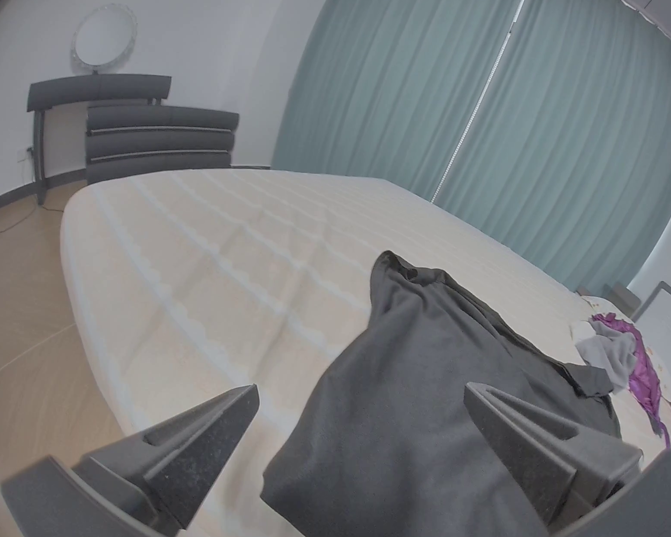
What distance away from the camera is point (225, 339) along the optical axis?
173mm

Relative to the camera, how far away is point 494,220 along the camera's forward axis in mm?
1328

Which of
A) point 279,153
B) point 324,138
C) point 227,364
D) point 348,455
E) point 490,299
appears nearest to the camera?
point 348,455

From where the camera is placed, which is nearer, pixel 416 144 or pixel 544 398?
pixel 544 398

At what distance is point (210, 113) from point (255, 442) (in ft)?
6.87

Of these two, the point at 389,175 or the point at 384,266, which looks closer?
the point at 384,266

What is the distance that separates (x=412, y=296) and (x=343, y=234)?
182 millimetres

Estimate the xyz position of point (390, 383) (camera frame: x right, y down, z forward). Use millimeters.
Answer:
(46, 100, 175)

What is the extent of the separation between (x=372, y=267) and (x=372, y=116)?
172.4 cm

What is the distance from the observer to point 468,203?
1.40 m

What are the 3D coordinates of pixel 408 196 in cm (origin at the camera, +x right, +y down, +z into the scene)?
(37.0, -38.0, 109.6)

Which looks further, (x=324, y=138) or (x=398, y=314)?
(x=324, y=138)

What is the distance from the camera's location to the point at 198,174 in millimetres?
453

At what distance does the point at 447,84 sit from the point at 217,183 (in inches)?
66.20

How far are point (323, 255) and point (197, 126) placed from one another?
1871 mm

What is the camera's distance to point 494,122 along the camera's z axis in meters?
1.12

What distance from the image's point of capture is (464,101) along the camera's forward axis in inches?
46.37

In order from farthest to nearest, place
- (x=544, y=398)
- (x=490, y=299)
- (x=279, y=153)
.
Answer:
(x=279, y=153) → (x=490, y=299) → (x=544, y=398)

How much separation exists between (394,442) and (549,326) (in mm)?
529

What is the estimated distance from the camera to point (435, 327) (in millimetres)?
253

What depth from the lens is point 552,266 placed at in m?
1.17

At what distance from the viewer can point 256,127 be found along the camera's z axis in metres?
1.84

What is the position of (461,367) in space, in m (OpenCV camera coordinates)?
(0.136, 0.108, 0.208)
